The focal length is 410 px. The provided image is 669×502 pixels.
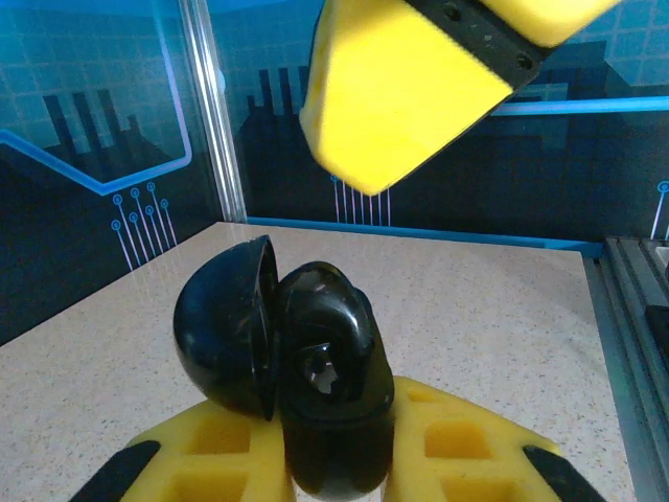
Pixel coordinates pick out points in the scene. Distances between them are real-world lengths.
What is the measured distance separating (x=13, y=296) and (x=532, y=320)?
2.210ft

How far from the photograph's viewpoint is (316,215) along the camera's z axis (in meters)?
0.869

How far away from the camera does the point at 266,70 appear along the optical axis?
77.5 centimetres

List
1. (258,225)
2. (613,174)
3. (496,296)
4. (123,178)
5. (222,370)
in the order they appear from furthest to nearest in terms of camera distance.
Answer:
1. (258,225)
2. (123,178)
3. (613,174)
4. (496,296)
5. (222,370)

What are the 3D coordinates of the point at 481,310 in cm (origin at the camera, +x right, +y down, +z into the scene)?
(18.3, 7.4, 50.7)

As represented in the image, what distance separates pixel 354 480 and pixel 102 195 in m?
0.712

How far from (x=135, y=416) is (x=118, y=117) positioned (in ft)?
1.627

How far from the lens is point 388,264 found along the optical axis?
2.111ft

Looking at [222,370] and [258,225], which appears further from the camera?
[258,225]

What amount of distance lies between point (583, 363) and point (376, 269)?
305 millimetres

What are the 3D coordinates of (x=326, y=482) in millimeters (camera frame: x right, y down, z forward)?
(-1, 37, 64)

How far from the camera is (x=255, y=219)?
0.924 metres

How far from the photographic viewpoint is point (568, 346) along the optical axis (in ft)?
1.412

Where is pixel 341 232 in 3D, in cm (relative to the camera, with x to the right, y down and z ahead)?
(1.3, -3.4, 77.9)

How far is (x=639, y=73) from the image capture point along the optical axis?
55.1 centimetres

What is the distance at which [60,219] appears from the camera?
596 mm

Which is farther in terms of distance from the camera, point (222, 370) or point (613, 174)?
point (613, 174)

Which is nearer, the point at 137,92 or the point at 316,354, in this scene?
the point at 316,354

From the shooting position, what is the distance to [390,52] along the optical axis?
9.3 centimetres

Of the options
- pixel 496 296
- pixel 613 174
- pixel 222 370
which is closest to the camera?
pixel 222 370

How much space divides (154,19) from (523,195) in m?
0.710

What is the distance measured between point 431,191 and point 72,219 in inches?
23.28

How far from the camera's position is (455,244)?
687 mm
